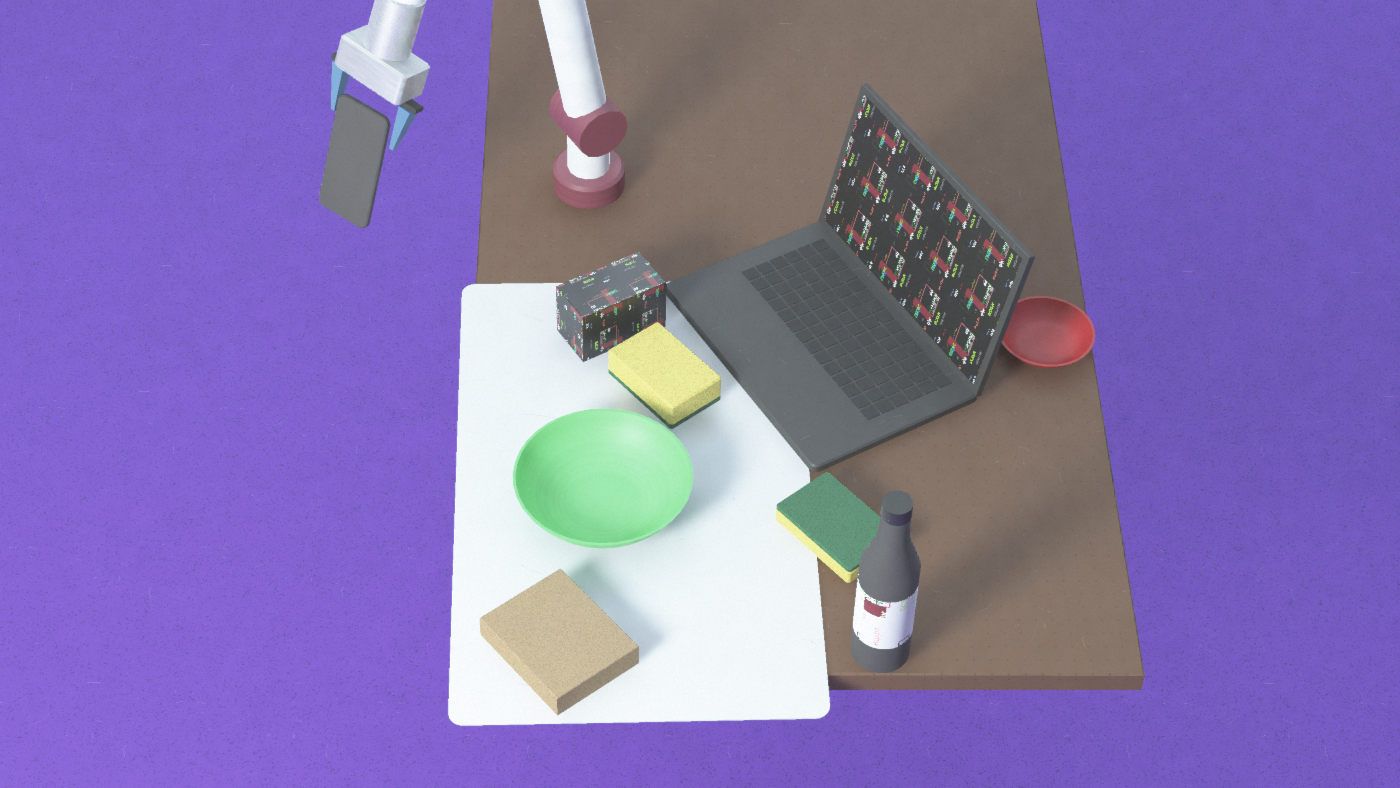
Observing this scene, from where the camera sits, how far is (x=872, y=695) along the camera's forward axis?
11.868 feet

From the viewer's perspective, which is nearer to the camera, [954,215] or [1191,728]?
[954,215]

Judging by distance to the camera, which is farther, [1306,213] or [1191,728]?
[1306,213]

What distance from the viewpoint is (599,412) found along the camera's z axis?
279.2 cm

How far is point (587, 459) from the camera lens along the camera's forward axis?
2794 millimetres

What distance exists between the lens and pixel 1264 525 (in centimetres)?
384.1

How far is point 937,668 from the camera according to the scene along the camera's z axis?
262.8 centimetres

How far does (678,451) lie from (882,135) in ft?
1.453

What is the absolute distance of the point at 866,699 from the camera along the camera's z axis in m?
3.613

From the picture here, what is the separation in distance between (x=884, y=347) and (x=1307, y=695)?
107.7 cm

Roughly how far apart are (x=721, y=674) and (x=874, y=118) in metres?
0.686

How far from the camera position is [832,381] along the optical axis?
2.874m

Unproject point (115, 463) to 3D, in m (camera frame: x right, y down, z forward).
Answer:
(-0.870, 0.103, 3.874)

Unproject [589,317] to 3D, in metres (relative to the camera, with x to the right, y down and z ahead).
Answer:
(-0.121, -0.084, 2.855)

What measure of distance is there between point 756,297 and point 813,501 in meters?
0.318

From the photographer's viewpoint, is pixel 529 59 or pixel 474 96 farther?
pixel 474 96

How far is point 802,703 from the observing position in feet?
8.509
